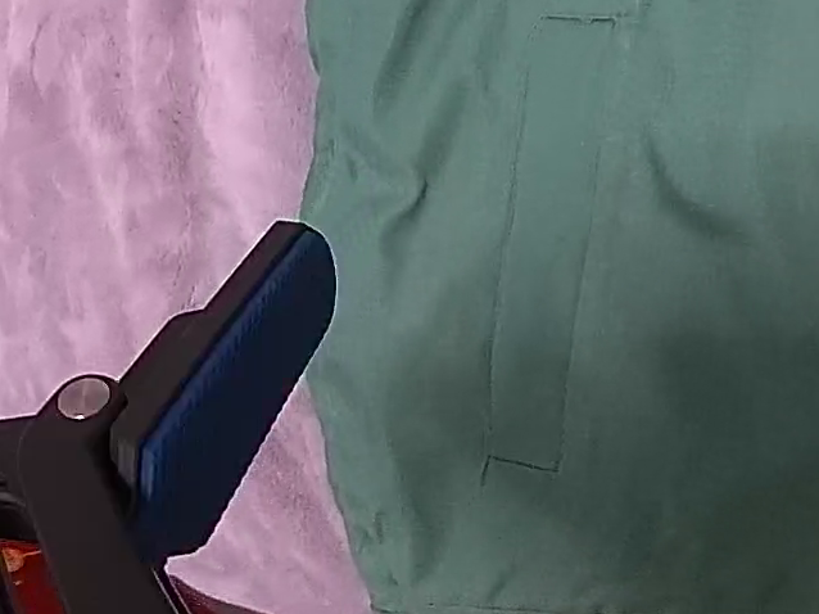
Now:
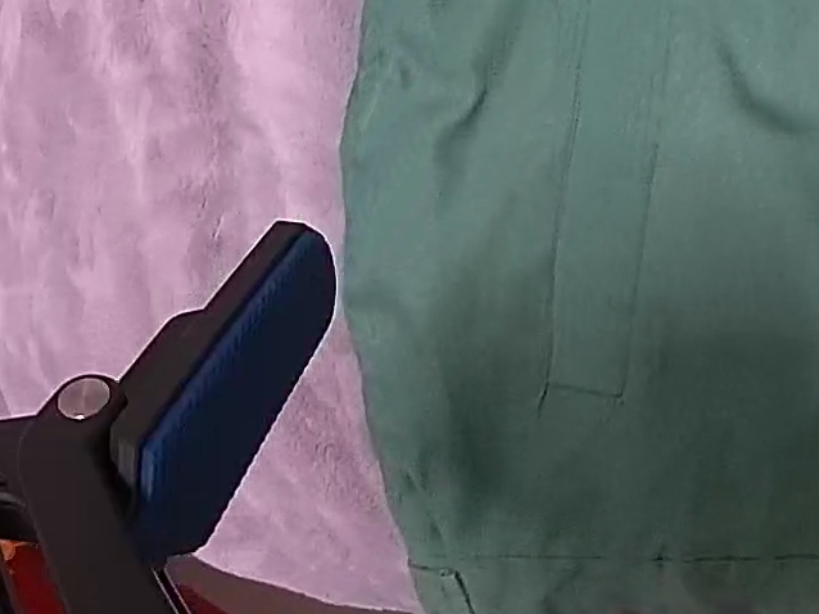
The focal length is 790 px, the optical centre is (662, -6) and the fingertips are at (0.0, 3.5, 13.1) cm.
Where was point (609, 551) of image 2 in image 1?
[550, 606]
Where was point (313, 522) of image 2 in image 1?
[288, 562]
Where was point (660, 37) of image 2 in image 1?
[592, 138]
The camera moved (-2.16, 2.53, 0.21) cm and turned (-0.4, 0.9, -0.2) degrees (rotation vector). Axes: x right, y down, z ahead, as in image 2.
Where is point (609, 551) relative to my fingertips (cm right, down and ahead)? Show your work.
Match in image 1: (550, 606)
Lens distortion: too large to triangulate
Estimated depth ≈ 18.0 cm
Right of the camera ≈ -1.5 cm
Down from the camera ≈ 15.5 cm
From the fingertips = (right, down, depth) − fingertips = (-1.5, 15.5, 18.0) − (0.0, 3.5, 13.1) = (-1.5, 12.0, 4.9) cm
If I closed now, would that point be between the fingertips? no
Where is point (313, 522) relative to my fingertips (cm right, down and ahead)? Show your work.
Match in image 1: (288, 562)
Lens distortion: too large to triangulate
Estimated depth ≈ 19.5 cm
Right of the camera ≈ -11.3 cm
Down from the camera ≈ 17.1 cm
From the fingertips = (right, down, depth) − fingertips = (-11.3, 17.1, 19.5) − (0.0, 3.5, 13.1) = (-11.3, 13.6, 6.4) cm
If I closed now, would that point be between the fingertips? no
